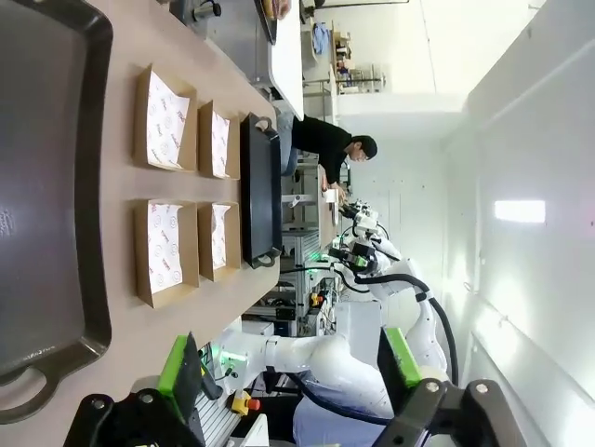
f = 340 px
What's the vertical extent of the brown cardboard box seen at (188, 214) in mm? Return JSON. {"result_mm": 22}
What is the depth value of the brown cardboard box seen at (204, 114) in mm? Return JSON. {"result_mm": 579}
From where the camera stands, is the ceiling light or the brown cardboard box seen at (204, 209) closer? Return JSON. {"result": "brown cardboard box"}
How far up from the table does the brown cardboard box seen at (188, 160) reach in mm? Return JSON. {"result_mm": 18}
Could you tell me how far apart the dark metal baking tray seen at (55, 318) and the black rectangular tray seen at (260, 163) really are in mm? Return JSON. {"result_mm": 735}
